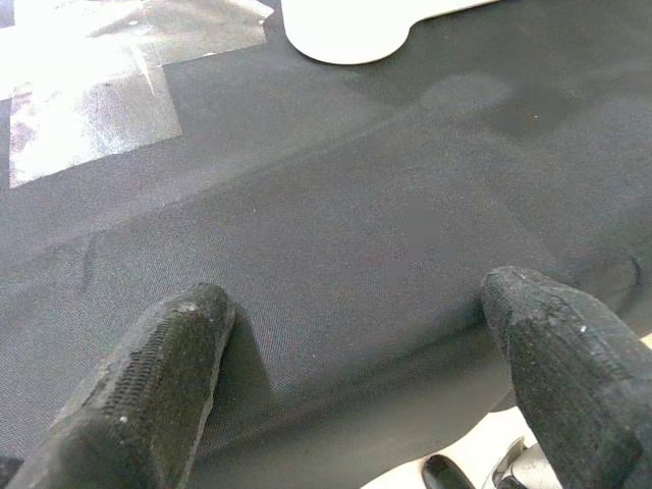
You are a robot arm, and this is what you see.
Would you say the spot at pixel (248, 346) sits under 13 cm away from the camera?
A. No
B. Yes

B.

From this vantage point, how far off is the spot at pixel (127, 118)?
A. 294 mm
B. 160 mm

B.

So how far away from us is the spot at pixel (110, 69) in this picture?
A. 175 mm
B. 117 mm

A.

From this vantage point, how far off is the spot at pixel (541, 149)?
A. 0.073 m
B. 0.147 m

B.

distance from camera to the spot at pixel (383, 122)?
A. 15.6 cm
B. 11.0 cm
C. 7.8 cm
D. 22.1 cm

A.

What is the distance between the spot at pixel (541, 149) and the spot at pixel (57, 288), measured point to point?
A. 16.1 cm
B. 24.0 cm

A.

